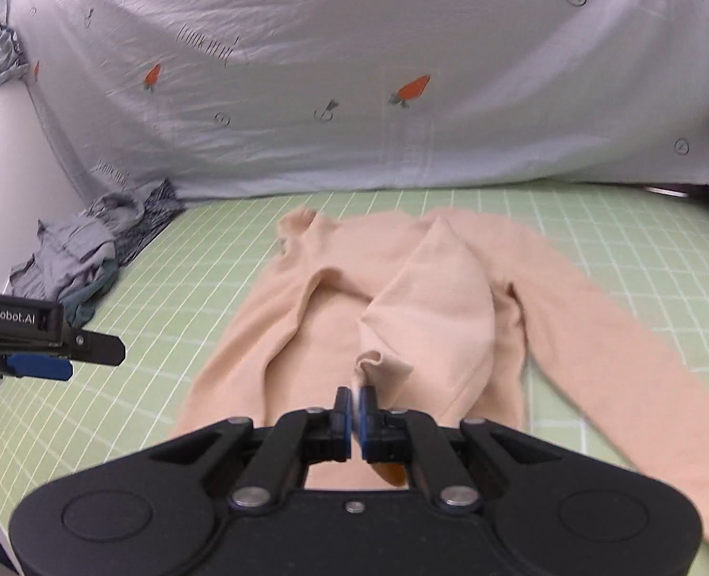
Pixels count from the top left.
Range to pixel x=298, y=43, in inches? about 16.1 in
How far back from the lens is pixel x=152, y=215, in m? about 0.655 m
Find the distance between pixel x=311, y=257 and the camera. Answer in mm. about 408 mm
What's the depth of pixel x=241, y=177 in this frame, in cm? about 63.4 cm
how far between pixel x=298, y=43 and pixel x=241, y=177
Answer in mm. about 295 mm
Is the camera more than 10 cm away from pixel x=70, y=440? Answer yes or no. yes
